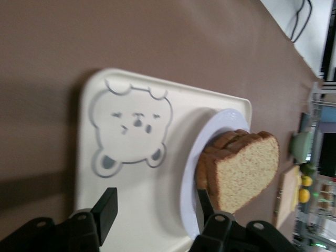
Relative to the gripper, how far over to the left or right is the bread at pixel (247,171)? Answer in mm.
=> right 128 millimetres
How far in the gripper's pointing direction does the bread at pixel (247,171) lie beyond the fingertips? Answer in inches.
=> 5.7 inches
